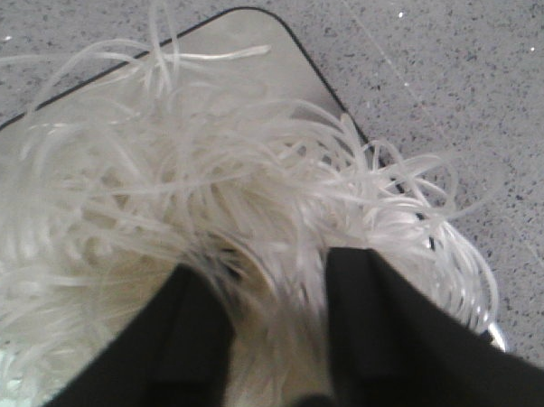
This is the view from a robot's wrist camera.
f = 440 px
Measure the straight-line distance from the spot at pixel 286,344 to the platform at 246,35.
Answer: 133 millimeters
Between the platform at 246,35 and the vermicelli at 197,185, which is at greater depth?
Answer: the platform
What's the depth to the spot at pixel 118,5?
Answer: 223 millimeters
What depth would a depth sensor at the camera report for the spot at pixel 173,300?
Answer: 94 millimeters
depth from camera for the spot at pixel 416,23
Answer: 242 millimeters
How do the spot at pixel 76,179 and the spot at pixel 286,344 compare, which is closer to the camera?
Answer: the spot at pixel 286,344
